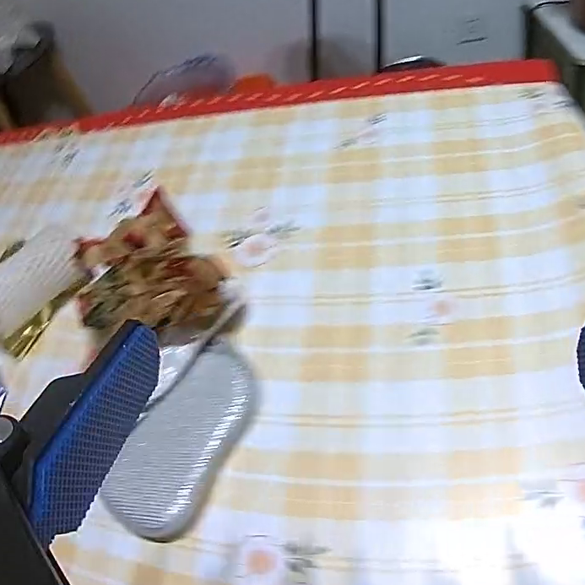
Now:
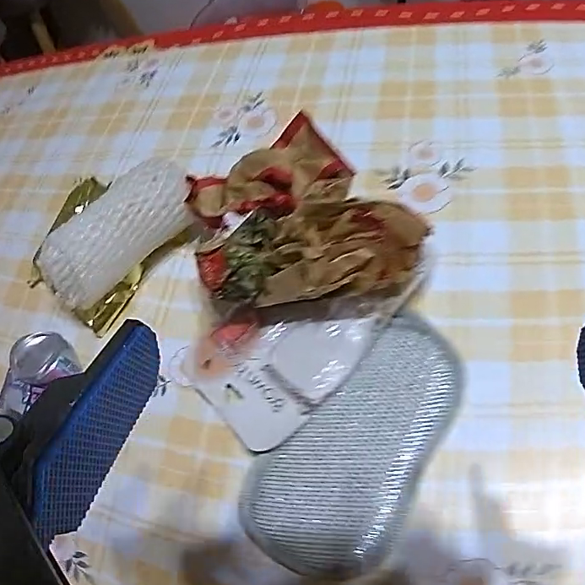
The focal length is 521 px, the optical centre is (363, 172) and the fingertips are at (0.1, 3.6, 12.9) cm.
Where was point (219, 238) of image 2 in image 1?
[90, 283]
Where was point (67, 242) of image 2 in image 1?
out of view
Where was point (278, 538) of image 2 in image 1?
[118, 513]
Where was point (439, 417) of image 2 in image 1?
[234, 422]
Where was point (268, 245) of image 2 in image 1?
[117, 287]
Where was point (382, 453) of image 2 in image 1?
[187, 448]
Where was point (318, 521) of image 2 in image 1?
[135, 500]
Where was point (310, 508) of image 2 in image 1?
[134, 487]
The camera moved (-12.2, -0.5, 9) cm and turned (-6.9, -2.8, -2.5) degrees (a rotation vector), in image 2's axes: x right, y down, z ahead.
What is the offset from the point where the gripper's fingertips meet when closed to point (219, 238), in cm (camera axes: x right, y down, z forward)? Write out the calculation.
Match in image 1: (90, 283)
Lens distortion: too large to triangulate
Depth ≈ 32.3 cm
Right of the camera ≈ -9.2 cm
Down from the camera ≈ 4.2 cm
From the fingertips = (right, down, depth) − fingertips = (-9.2, 4.2, 32.3) − (0.1, 3.6, 12.9) = (-9.3, 0.6, 19.4) cm
Between the fingers? no
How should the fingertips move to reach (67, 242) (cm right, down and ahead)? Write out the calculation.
Match in image 1: out of view, so can't triangulate
Depth ≈ 29.7 cm
Right of the camera ≈ -19.2 cm
Down from the camera ≈ 4.5 cm
From the fingertips = (right, down, depth) − fingertips = (-19.2, 4.5, 29.7) − (0.1, 3.6, 12.9) = (-19.3, 0.9, 16.8) cm
Between the fingers? no
